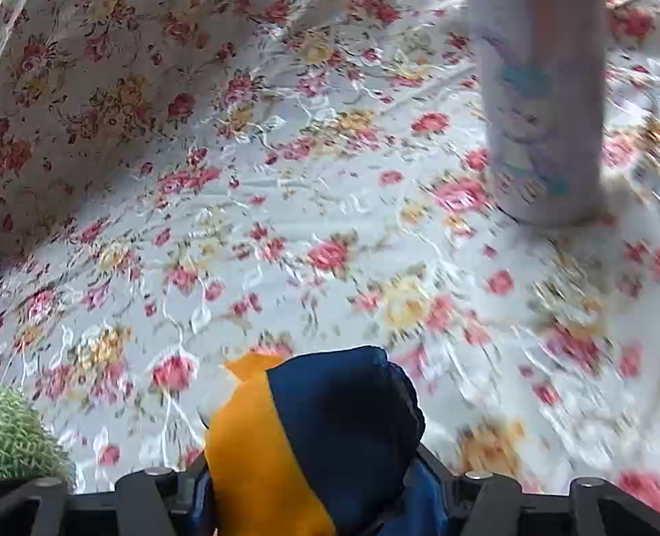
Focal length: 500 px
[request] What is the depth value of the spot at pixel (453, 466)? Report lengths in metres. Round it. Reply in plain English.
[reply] Roughly 0.18 m.
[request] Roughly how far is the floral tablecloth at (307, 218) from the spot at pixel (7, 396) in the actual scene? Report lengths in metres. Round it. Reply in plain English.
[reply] Best guess: 0.20 m.
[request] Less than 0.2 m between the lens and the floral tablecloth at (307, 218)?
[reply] no
